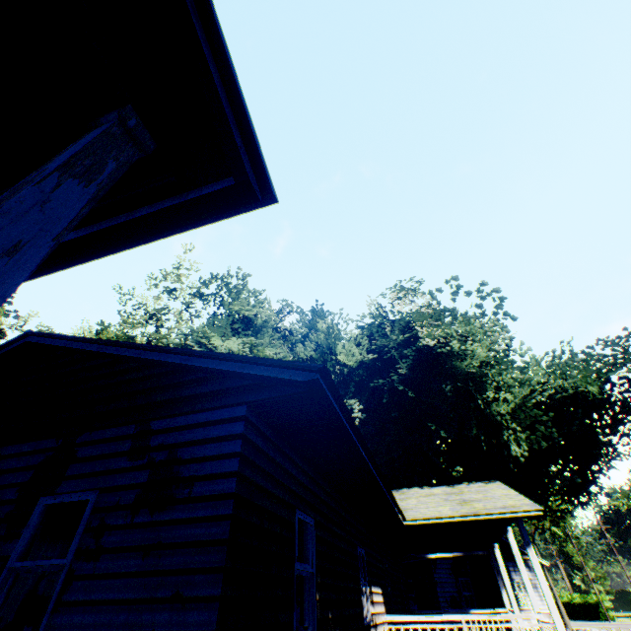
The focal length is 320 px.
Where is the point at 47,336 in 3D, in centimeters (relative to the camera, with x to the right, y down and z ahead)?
(-536, 42, 632)

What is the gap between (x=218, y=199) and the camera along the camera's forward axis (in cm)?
212

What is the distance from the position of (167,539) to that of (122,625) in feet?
2.48

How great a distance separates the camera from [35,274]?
105 inches

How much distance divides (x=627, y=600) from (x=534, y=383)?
4259 inches

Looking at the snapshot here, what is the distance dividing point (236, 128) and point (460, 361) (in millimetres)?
19837

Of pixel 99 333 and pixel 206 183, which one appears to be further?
pixel 99 333

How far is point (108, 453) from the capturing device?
15.4ft

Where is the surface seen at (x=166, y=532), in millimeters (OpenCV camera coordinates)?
(-1743, 2537, 3682)

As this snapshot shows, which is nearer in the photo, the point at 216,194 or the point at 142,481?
the point at 216,194

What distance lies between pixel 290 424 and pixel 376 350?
57.4 ft

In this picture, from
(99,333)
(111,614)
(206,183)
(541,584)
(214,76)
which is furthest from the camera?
(99,333)

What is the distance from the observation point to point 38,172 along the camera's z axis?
4.46 ft

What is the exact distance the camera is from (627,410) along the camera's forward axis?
1667 centimetres

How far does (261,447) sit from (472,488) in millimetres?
13785

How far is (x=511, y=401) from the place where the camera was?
16078 millimetres

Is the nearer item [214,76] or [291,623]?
[214,76]

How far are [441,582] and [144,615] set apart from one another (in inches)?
945

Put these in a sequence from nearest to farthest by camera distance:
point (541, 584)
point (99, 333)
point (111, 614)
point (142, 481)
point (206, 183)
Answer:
1. point (206, 183)
2. point (111, 614)
3. point (142, 481)
4. point (541, 584)
5. point (99, 333)

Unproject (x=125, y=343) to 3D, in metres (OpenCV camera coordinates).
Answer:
(-3.20, 0.47, 5.32)

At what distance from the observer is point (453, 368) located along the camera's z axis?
19.3 m

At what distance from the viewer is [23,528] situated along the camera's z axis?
4.30 metres

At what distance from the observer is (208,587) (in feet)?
10.5
